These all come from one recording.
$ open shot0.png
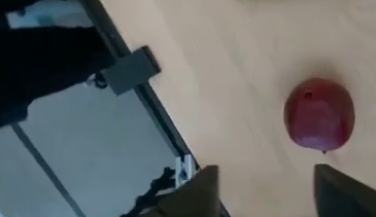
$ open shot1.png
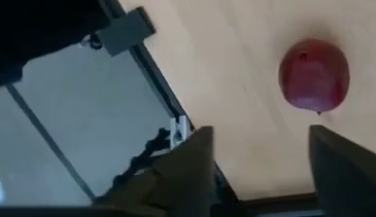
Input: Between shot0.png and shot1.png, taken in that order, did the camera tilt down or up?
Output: down
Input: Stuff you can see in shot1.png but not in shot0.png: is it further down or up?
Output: down
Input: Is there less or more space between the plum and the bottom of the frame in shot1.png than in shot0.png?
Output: more
